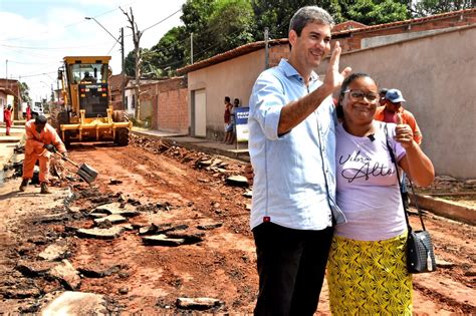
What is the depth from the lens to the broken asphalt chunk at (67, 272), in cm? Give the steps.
Opposite edges: (52, 267), (78, 286)
True span across the view ≈ 32.1 cm
Span in pixels = √((78 - 52)² + (286 - 267)²) = 32 px
Focal length ≈ 520 px
Depth = focal length × true span / span in pixels = 520 × 32.1 / 32 = 521.6 cm
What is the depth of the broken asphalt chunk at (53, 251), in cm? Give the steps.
Opposite edges: (38, 256), (68, 247)
True span across the view ≈ 35.6 cm
Span in pixels = √((68 - 38)² + (256 - 247)²) = 31 px
Depth = focal length × true span / span in pixels = 520 × 35.6 / 31 = 597.2 cm
